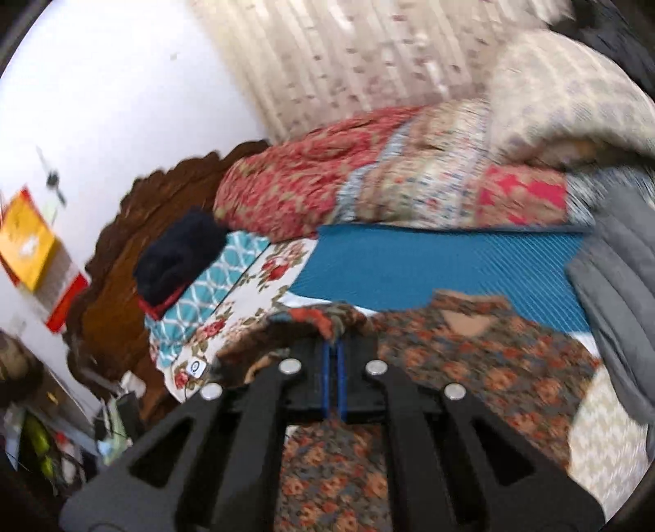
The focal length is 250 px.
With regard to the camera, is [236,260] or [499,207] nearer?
[499,207]

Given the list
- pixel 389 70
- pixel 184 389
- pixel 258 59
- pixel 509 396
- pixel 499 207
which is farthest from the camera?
pixel 258 59

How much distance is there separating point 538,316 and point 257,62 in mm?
1770

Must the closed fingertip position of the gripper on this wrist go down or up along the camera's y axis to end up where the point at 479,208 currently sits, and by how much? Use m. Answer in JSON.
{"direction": "up", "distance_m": 0.169}

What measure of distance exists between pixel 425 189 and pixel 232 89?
1.495m

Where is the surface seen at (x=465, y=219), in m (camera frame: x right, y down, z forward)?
(0.339, -0.107, 0.570)

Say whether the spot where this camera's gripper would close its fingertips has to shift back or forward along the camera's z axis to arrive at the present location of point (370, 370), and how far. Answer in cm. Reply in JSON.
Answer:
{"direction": "back", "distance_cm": 5.1}

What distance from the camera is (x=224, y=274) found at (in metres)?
0.987

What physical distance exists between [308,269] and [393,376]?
745 mm

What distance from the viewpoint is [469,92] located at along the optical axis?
824 millimetres

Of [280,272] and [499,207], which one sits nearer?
[499,207]

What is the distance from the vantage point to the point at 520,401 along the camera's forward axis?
250 millimetres

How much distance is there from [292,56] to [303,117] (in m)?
0.406

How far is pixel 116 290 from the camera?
916 millimetres

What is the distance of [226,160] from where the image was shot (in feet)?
4.360

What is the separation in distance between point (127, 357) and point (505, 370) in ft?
5.047

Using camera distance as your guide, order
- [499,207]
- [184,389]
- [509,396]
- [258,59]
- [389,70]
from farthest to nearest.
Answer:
1. [258,59]
2. [389,70]
3. [184,389]
4. [499,207]
5. [509,396]

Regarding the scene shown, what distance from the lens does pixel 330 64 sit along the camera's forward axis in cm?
100.8

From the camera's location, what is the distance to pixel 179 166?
1.138m

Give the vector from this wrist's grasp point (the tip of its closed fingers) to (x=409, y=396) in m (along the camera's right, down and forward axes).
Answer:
(0.022, 0.004, -0.063)

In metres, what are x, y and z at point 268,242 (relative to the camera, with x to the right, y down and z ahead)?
(-0.282, -0.091, 1.116)

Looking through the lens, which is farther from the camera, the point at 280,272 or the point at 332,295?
the point at 280,272

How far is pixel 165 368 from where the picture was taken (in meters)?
0.799

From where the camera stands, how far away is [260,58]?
1.120 metres

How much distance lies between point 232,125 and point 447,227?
4.781 ft

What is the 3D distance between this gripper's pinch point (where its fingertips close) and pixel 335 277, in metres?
0.593

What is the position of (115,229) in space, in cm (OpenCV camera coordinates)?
(-107.5, -16.3, 90.6)
